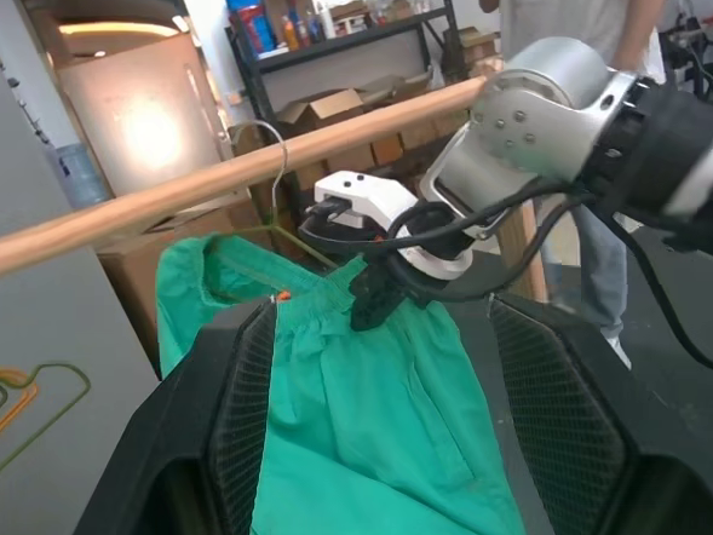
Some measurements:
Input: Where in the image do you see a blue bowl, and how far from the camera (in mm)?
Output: I can't find the blue bowl in this picture.
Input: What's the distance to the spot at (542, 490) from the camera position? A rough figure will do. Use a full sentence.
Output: Looking through the camera, the spot at (542, 490) is about 83 millimetres away.
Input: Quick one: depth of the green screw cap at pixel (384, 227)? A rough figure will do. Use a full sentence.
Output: I can't tell, because I don't see any green screw cap.
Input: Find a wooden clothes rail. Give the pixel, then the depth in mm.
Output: (205, 187), 334 millimetres
